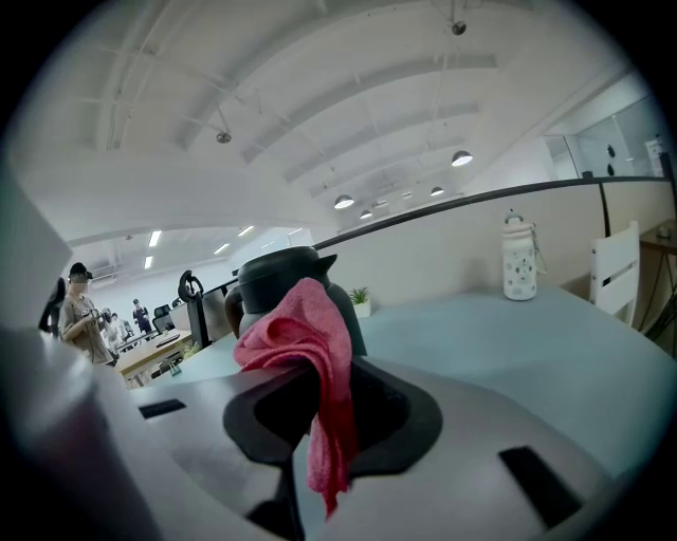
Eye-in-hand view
From where the camera sits, does the point at (x=435, y=278) lie nearer than the point at (x=336, y=182)?

Yes

Estimate how far the point at (x=365, y=300) lies from the point at (x=432, y=263) in the physical scene. Answer in mm. Tell me briefly.

Looks like 209 mm.

At what distance from the camera does the point at (x=432, y=263) appear? Answer in mm. Tell me briefly.

Somewhere near 386 mm.

The point at (x=365, y=300) — depth? Answer in mm. Tell me briefly.

Around 447 mm.

Camera distance of the point at (x=406, y=147)? Answer in mm. Tell me briefly.

Looks like 3567 mm.

I need to know: is the point at (x=286, y=207) over 9000 mm from the camera?

No

What depth would a depth sensor at the camera report for the point at (x=400, y=254)? Answer in mm. Tell me briefly.

About 410 mm from the camera.

